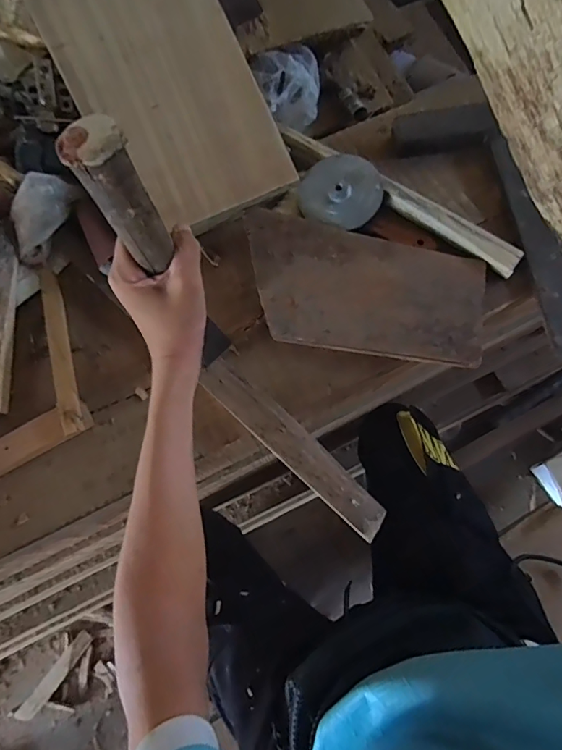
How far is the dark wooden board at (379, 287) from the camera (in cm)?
48.3
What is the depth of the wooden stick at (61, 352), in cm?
47.9
